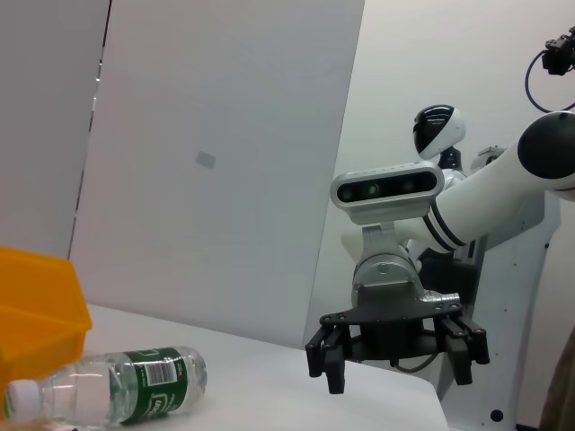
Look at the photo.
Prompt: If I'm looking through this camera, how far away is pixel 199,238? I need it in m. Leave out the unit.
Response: 0.877

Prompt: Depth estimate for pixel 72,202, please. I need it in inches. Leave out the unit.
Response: 35.1

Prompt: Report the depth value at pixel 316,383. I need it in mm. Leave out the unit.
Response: 691

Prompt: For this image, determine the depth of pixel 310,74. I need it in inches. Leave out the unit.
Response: 33.6

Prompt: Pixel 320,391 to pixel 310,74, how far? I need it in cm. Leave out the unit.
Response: 47.1

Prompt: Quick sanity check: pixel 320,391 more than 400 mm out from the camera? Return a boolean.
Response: True

